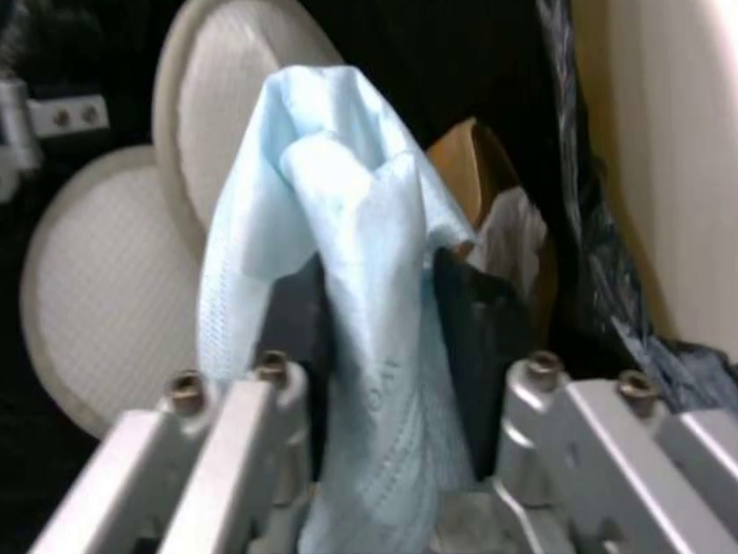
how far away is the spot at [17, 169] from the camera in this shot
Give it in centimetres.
16.6 cm

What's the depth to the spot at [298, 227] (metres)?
0.124 m

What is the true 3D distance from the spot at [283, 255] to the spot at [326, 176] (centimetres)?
2.3 cm

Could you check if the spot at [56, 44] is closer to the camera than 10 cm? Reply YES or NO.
NO

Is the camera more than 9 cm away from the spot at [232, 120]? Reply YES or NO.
YES

